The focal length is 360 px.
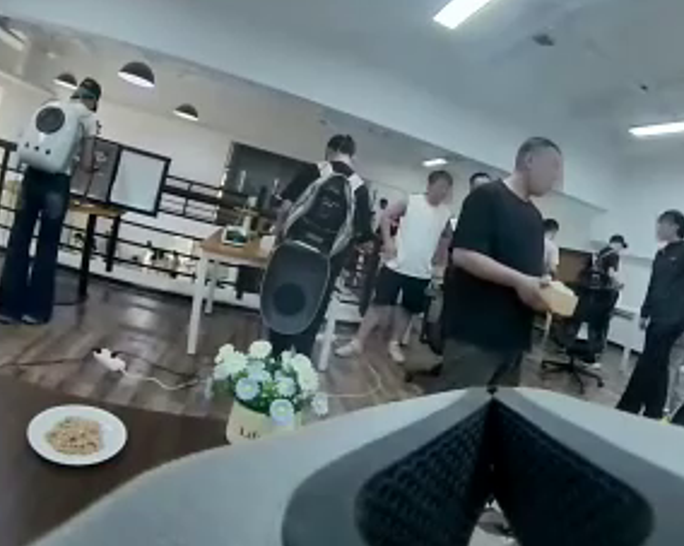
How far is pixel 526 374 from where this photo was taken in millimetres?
3203

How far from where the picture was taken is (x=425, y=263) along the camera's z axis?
9.311 ft

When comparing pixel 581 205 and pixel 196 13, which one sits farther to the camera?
pixel 581 205

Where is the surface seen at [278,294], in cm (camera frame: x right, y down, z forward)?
(-33.2, 11.3, 203.8)

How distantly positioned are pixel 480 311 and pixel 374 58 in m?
3.142

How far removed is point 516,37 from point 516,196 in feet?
9.425

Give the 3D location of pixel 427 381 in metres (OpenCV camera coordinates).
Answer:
(0.632, 0.875, 2.861)

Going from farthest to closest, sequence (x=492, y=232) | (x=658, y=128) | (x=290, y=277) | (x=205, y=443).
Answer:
(x=658, y=128), (x=290, y=277), (x=492, y=232), (x=205, y=443)

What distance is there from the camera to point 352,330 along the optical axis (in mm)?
3826

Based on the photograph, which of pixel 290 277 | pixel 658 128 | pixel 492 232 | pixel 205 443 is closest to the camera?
pixel 205 443

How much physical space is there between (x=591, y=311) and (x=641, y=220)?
2.120 m

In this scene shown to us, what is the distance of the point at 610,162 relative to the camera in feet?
13.452

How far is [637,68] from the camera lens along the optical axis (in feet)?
7.953

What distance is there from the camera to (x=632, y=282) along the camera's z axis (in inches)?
147.34

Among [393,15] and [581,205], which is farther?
[581,205]

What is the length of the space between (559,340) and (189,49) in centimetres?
438.1

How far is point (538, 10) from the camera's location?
96.80 inches

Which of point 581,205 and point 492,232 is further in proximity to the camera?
point 581,205

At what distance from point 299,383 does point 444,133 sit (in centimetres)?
372.6

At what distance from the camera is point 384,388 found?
8.793 feet

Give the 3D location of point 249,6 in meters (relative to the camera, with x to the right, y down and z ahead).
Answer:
(-1.069, -2.416, 3.103)

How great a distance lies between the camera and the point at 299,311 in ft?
6.735

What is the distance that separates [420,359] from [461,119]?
8.669ft
